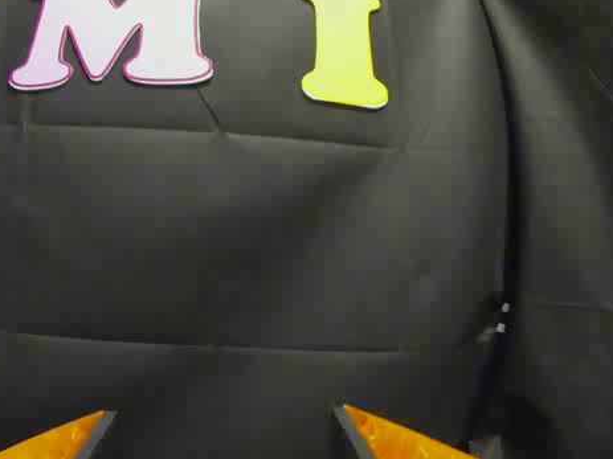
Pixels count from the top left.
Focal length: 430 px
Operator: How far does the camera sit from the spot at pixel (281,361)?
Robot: Its depth is about 67.3 centimetres.
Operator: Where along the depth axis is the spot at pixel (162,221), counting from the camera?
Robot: I'd say 64.7 centimetres.
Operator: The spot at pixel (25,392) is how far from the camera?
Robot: Around 55.0 centimetres.
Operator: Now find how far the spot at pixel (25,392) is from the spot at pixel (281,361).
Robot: It's about 43.1 centimetres.
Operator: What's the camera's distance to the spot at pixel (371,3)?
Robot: Estimated at 77.3 centimetres.
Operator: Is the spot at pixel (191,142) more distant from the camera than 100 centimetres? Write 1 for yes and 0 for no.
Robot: 0
